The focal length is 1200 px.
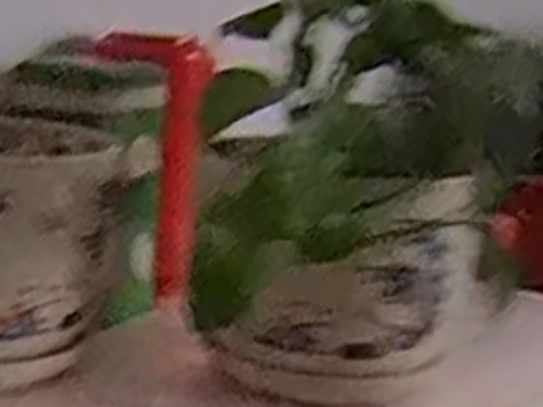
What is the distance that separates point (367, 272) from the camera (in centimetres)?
65.2

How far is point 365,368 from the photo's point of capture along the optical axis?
0.68 m

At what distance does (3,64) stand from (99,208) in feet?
0.54

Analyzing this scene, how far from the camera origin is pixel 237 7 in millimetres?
732

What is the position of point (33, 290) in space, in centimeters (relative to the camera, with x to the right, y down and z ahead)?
(-12.6, 4.7, 63.4)

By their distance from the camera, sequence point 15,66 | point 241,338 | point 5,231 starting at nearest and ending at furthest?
1. point 5,231
2. point 241,338
3. point 15,66

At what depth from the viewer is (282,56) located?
74.0 cm

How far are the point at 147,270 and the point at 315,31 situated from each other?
0.709 feet

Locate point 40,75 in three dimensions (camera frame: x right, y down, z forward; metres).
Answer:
(-0.148, -0.082, 0.762)

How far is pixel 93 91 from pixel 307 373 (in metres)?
0.23

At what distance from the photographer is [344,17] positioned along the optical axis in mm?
692

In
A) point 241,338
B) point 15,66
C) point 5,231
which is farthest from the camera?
point 15,66

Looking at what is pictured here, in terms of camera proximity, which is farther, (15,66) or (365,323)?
(15,66)

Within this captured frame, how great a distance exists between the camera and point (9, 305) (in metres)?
0.63

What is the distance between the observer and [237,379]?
2.237ft

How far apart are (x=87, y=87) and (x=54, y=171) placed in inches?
6.09

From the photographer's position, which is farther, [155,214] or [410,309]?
[155,214]

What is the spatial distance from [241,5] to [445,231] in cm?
19.3

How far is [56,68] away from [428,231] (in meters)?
0.27

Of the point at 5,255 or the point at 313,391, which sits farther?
the point at 313,391

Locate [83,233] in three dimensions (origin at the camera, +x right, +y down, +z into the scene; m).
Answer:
(-0.102, 0.016, 0.647)

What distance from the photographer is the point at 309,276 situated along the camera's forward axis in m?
0.65

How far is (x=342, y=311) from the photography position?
66.2 cm
